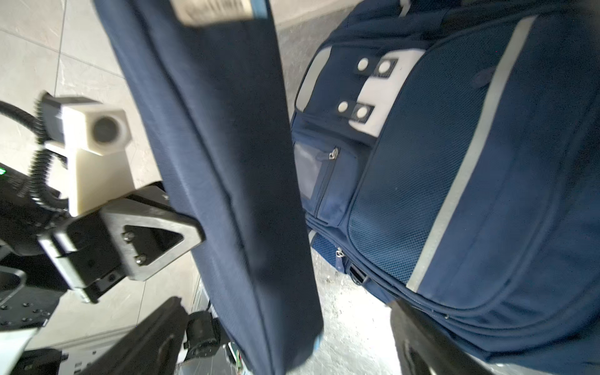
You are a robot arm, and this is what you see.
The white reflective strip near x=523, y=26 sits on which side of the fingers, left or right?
right
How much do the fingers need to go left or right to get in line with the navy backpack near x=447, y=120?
right 14.3 cm
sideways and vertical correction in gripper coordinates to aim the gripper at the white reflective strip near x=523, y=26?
right 18.9 cm; up 12.1 cm
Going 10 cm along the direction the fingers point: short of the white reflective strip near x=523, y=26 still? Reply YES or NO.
YES
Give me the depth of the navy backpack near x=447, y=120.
about 19.5 cm
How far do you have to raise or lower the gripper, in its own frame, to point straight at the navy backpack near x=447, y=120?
up 5.3 cm
